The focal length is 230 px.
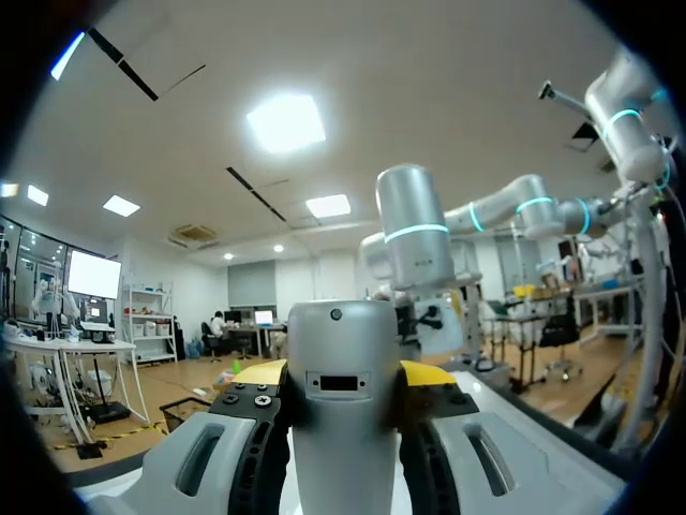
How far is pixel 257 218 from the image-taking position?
3590mm

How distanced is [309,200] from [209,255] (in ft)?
10.801

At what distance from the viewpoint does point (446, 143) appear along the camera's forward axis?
212.4cm

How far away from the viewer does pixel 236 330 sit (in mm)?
4771

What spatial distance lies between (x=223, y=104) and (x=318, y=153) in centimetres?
118.7

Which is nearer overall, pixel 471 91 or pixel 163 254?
pixel 471 91

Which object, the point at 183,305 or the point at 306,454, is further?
the point at 183,305

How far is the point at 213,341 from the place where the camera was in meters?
4.225

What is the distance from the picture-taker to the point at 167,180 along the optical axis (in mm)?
2026

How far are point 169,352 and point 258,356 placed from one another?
2.103m

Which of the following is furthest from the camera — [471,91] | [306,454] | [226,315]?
[226,315]

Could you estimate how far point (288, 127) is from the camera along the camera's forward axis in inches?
67.05

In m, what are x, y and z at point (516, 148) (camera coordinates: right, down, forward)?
(2.120, -1.479, 2.002)

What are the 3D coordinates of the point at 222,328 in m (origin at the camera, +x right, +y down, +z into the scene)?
(-3.005, 1.510, 4.688)

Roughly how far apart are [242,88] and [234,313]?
5268 millimetres

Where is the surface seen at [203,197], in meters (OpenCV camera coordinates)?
(-2.041, -0.951, 2.625)

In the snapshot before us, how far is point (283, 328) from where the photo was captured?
4.725 m

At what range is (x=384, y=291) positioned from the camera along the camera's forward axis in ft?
5.601

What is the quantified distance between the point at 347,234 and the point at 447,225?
4.020 metres

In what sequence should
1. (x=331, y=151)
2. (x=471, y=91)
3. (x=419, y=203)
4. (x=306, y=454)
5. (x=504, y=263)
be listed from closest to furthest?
1. (x=306, y=454)
2. (x=419, y=203)
3. (x=471, y=91)
4. (x=331, y=151)
5. (x=504, y=263)

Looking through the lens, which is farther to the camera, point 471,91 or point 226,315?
point 226,315

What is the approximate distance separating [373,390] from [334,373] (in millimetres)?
16

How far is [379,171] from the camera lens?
8.820 ft
